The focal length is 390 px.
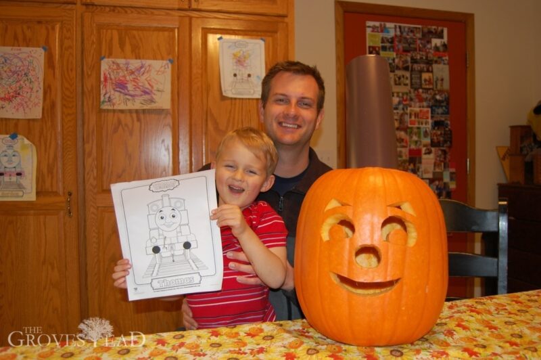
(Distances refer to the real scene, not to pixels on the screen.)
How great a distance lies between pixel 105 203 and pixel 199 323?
3.60ft

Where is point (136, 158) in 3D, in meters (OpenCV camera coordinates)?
(-0.66, -0.11, 1.94)

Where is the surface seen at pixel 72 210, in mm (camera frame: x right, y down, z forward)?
(-948, 144, 1885)

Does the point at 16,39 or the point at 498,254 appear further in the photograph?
the point at 16,39

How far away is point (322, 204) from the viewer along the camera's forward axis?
711mm

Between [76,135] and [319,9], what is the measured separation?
5.63ft

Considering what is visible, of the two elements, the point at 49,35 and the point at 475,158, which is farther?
the point at 475,158

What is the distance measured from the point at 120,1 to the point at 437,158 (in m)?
2.30

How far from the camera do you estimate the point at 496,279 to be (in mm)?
1100

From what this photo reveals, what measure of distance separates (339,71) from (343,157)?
578 mm

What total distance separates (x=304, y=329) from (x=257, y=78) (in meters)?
1.55

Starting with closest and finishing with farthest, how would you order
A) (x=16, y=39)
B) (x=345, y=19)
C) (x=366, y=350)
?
(x=366, y=350) < (x=16, y=39) < (x=345, y=19)

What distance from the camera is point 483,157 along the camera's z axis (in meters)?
2.97

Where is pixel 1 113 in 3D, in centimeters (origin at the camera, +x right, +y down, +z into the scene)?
(-125, -31, 183)

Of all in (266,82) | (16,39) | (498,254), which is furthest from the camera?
(16,39)

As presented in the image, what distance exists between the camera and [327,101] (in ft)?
8.70

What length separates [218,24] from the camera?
2.01 meters

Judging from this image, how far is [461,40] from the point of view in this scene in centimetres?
291

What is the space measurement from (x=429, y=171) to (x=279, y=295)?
2.10 metres

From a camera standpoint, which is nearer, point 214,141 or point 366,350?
point 366,350

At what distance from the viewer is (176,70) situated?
1971 millimetres

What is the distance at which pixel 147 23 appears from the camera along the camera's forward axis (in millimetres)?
1929

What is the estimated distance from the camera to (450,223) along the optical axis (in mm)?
1156
